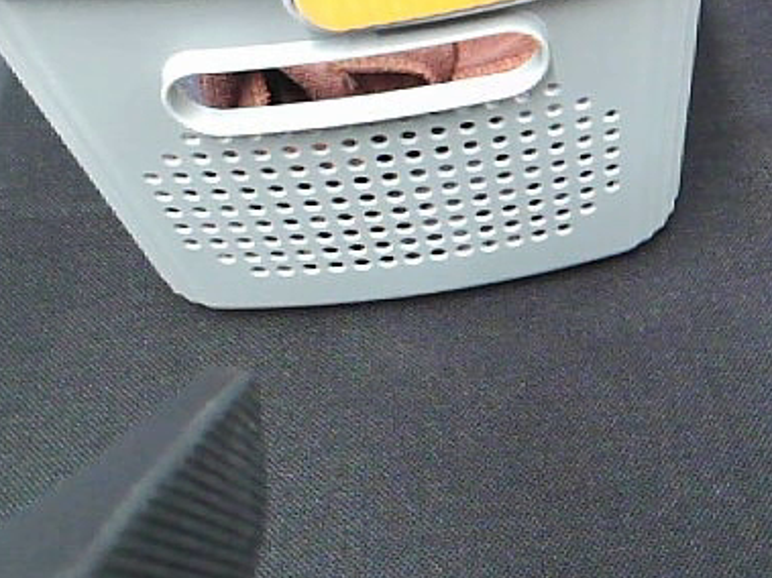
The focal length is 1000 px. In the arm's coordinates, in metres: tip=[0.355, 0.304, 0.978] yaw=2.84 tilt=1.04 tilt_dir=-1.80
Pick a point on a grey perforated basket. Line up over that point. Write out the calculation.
Grey perforated basket: pixel (412, 190)
Spot straight below the gripper: below the picture
Offset right in the picture ≈ -0.058 m
Offset up in the picture ≈ 0.172 m
Picture right, in the arm's axes = (cos(yaw), sin(yaw)) = (cos(2.84), sin(2.84)) = (-0.955, 0.297)
Picture up, in the arm's axes = (-sin(yaw), cos(yaw)) = (-0.297, -0.955)
Move = offset right × picture right + offset up × picture up = -0.058 × (-0.955, 0.297) + 0.172 × (-0.297, -0.955) = (0.004, -0.181) m
Target = tip + move = (0.355, 0.304) + (0.004, -0.181) = (0.359, 0.123) m
Distance to move = √(0.004² + (-0.181)²) = 0.181 m
Lined up before the move (within 0.02 m)? 0.181 ≥ 0.02, so no
